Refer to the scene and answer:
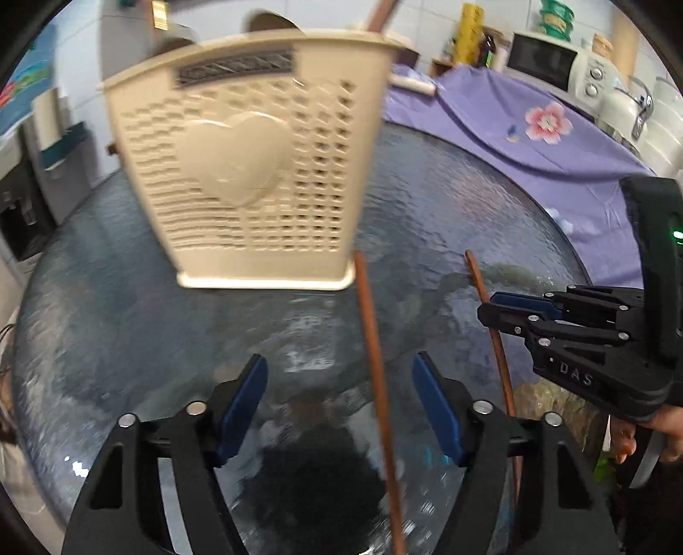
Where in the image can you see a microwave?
(555,64)

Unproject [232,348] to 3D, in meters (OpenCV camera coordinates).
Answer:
(-0.068, 0.038, 0.151)

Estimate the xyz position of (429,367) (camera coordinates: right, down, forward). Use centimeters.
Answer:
(3.7, 3.4, 10.1)

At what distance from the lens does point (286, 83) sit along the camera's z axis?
76mm

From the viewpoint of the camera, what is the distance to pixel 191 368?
139mm

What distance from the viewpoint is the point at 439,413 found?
82 mm

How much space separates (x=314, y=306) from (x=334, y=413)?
0.238 ft

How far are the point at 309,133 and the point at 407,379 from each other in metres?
0.142

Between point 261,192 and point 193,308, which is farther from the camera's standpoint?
point 193,308

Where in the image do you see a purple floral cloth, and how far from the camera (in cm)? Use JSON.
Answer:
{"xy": [533, 141], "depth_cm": 50.8}

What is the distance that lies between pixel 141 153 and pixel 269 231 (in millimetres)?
86

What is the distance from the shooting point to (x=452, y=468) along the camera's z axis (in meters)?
0.112

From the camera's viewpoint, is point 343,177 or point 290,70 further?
point 343,177

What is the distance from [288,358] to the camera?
0.151 metres

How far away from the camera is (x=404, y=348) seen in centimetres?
16.1

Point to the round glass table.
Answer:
(448, 205)

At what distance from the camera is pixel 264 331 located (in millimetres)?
161

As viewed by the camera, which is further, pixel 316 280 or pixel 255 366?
pixel 316 280

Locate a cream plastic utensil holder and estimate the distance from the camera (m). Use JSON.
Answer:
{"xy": [252, 170], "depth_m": 0.108}

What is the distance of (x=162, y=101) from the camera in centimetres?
7.1
